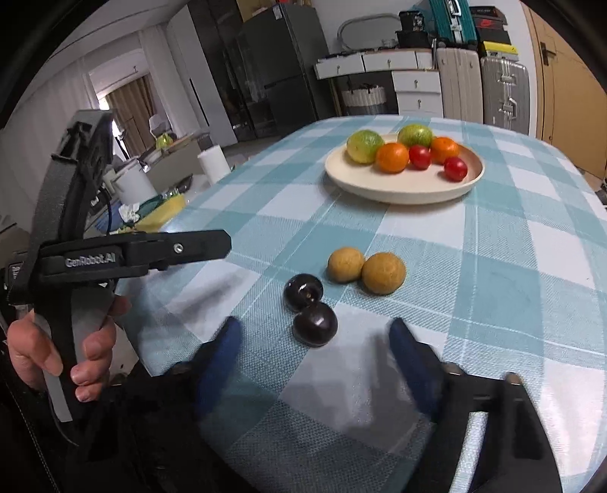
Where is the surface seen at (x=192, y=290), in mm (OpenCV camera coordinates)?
(-120, 27, 207)

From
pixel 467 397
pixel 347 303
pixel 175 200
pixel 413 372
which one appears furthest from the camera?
pixel 175 200

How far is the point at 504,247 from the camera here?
5.83 inches

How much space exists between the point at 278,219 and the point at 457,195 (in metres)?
0.189

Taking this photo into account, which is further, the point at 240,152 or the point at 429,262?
the point at 240,152

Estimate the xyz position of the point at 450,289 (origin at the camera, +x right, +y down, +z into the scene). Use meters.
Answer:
(0.094, 0.019, 0.140)

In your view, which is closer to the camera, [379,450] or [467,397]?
[467,397]

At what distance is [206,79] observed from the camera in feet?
6.433

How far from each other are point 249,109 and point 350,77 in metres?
1.167

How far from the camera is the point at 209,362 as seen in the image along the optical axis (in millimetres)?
78

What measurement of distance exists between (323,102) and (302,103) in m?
0.180

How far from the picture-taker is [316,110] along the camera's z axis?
169.5 cm

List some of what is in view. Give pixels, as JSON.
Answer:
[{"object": "dark box", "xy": [488, 22]}]

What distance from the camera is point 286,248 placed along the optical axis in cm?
21.4

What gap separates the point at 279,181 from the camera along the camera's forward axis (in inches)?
13.05

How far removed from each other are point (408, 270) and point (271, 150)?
1.459 feet

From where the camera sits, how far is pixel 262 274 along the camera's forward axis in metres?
0.198

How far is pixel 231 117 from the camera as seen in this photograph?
230.7cm
